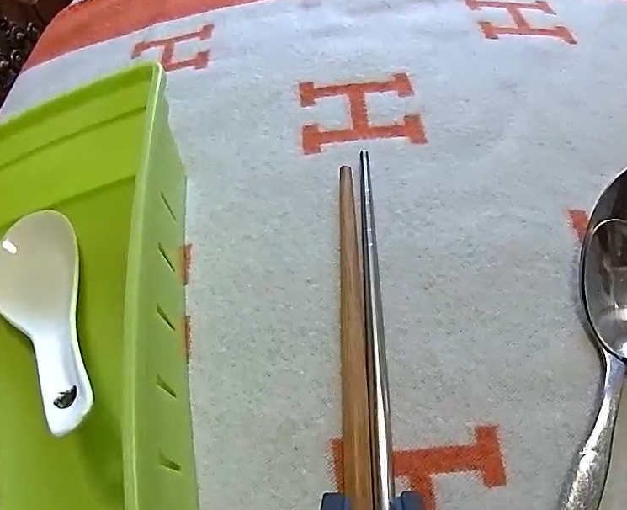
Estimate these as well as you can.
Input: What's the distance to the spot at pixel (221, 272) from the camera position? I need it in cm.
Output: 16.9
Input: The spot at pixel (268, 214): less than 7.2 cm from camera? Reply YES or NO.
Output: NO
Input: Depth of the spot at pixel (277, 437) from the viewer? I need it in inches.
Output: 5.4
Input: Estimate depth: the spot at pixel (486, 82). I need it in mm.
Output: 203
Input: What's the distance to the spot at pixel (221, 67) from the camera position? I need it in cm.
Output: 23.4
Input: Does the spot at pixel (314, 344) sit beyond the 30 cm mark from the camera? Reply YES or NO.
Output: NO
